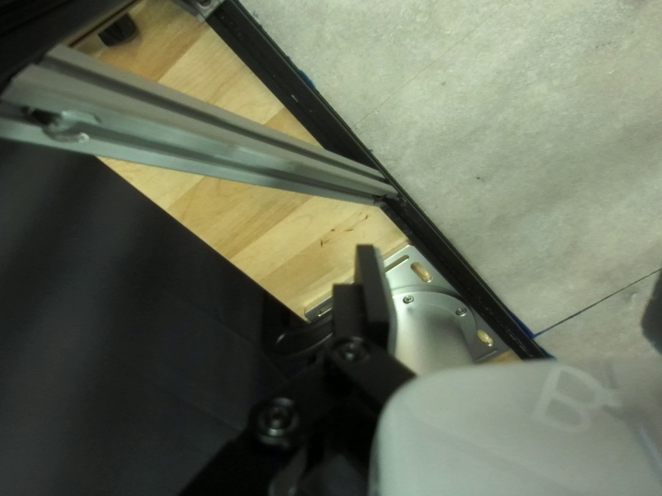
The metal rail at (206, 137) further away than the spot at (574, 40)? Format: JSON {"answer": false}
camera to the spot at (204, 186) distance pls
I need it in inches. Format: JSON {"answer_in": 15.3}
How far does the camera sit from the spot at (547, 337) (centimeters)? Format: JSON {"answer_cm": 52.4}
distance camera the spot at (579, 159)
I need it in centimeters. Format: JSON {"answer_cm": 39.9}
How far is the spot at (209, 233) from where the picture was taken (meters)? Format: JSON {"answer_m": 0.416}
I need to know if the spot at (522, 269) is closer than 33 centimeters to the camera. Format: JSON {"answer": false}
